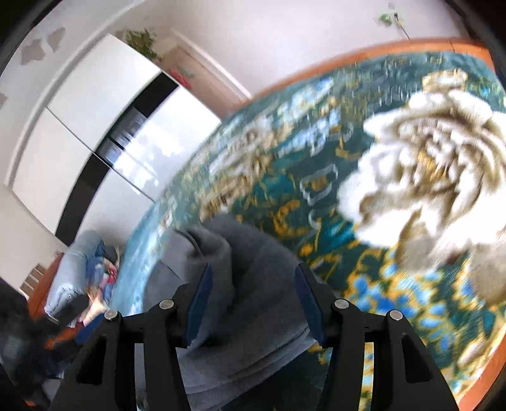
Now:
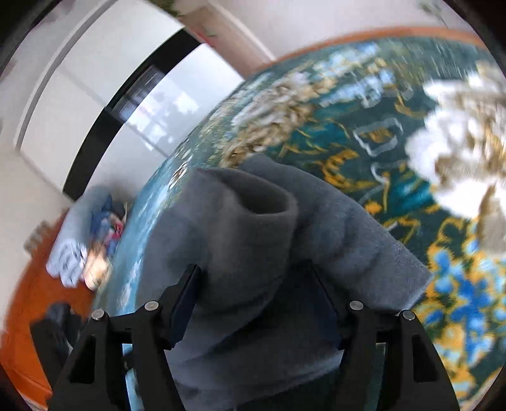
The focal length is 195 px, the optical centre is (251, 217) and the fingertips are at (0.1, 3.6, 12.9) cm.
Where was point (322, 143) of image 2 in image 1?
[275, 194]
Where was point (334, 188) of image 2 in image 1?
[269, 239]
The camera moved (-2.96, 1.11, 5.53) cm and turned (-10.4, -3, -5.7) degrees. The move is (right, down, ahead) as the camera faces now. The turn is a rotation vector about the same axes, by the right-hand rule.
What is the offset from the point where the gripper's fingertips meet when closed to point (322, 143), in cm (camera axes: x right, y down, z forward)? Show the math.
In image 1: (275, 194)
Lens distortion: too large to triangulate
Depth by eye ≈ 20.4 cm
Right of the camera ≈ 8.1 cm
Down from the camera ≈ -8.6 cm
From the fingertips = (right, down, depth) − fingertips = (8.1, -8.6, 20.4) − (0.1, 3.6, 12.9) = (8.0, -12.2, 7.5) cm
Would the fingertips close on that exact spot? no
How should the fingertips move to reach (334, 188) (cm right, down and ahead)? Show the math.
In image 1: (269, 239)
Lens distortion: too large to triangulate
Depth by eye ≈ 12.3 cm
Right of the camera ≈ 5.6 cm
Down from the camera ≈ -1.9 cm
From the fingertips = (right, down, depth) − fingertips = (5.6, -1.9, 12.3) − (0.1, 3.6, 12.9) = (5.5, -5.5, -0.6) cm
Would the fingertips close on that exact spot? no
